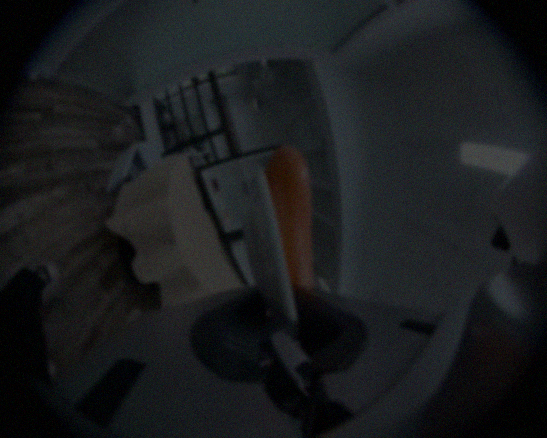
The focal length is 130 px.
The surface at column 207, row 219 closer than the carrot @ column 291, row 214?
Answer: No.
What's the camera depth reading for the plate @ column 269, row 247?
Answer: 75 mm.
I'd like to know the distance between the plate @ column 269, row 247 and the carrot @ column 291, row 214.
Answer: 37 mm.
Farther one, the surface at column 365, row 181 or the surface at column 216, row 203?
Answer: The surface at column 365, row 181.
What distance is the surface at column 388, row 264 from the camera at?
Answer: 2692 mm.
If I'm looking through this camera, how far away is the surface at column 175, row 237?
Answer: 378 mm.
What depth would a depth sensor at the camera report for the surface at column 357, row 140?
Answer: 1463 mm.
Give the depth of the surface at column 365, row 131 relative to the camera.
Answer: 1433 mm.
